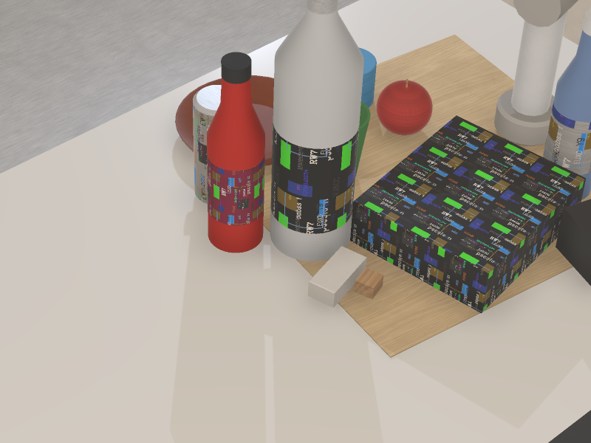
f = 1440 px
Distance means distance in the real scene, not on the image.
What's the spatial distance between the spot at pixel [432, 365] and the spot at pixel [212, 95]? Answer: approx. 0.37m
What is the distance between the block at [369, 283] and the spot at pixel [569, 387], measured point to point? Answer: approx. 0.23m
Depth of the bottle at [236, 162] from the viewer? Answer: approx. 1.46m
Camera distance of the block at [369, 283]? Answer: approx. 1.49m
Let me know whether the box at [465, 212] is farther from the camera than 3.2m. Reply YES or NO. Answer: NO
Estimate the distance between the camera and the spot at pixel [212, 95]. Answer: approx. 1.53m
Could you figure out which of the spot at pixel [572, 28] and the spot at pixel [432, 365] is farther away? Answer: the spot at pixel [572, 28]
